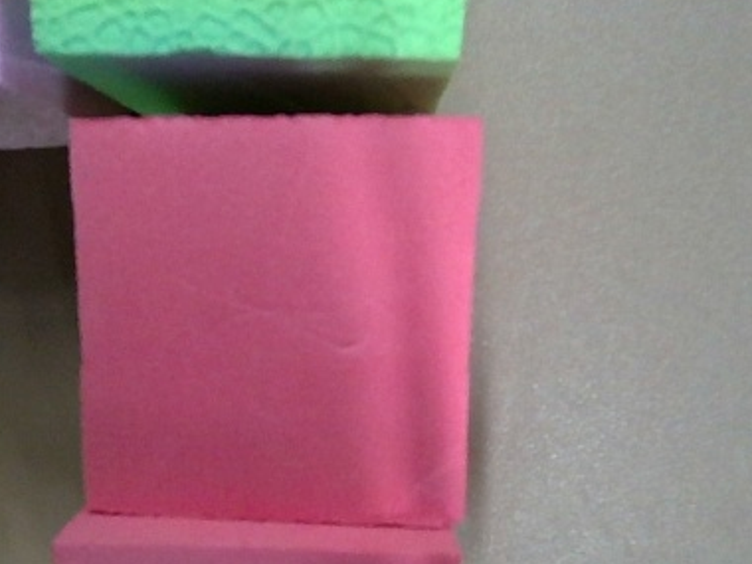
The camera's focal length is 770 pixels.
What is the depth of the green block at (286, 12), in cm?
10.5
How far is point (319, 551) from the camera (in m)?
0.107
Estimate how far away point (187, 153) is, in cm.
10.2
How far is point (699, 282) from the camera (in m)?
0.162
